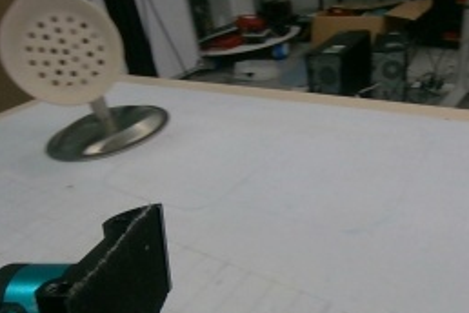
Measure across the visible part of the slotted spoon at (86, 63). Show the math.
Actual span ≈ 9.9 cm
Endpoints: (29, 93), (121, 45)
Span in pixels = sqrt((121 - 29)^2 + (93 - 45)^2) = 104 px
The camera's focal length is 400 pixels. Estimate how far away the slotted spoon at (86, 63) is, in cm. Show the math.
Distance = focal length * actual span / span in pixels = 400 * 9.9 / 104 = 38.1 cm
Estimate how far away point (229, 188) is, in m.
0.34
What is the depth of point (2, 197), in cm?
38.6
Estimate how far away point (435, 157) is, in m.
0.34
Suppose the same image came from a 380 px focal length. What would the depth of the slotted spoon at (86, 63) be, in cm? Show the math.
Distance = focal length * actual span / span in pixels = 380 * 9.9 / 104 = 36.2 cm
